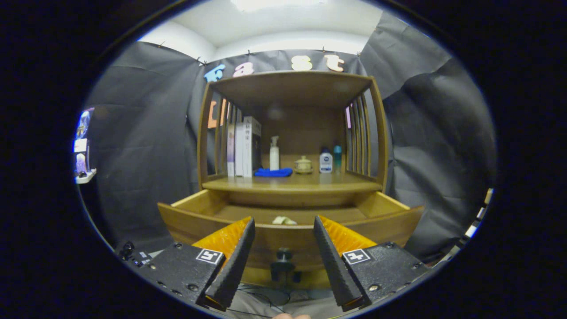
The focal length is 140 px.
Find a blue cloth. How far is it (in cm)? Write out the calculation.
Position in the image: (273, 173)
Edges: (254, 172), (292, 172)
Size in the image = 292 − 254 = 38 px
Actual size ≈ 15.3 cm
Depth = focal length × actual size / size in the image = 140 × 15.3 / 38 = 56.4 cm
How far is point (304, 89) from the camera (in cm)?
47.2
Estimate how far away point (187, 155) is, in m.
0.985
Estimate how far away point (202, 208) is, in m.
0.333
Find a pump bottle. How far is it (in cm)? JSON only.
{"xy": [274, 153], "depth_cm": 65.8}
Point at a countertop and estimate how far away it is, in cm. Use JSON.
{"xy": [310, 182], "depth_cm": 43.9}
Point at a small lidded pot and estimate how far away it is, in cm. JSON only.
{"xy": [303, 164], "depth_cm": 61.8}
